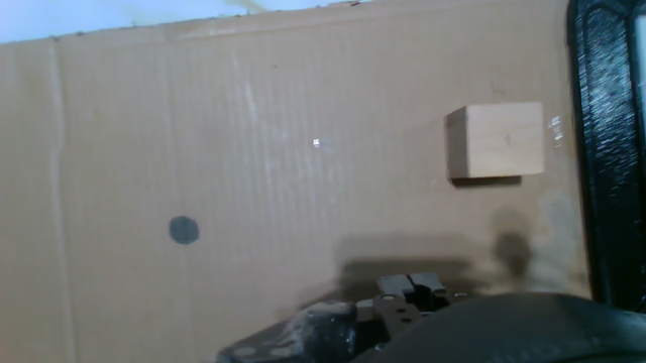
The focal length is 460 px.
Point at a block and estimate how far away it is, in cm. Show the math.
Pixel: (495, 131)
Edge pixels: (448, 142), (542, 138)
Span in pixels = √((542 - 448)² + (142 - 138)²) = 94 px
Physical span ≈ 6.2 cm
Depth = focal length × physical span / span in pixels = 460 × 6.2 / 94 = 30.3 cm
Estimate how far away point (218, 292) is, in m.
0.344
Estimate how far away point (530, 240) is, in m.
0.354
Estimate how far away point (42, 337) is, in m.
0.337
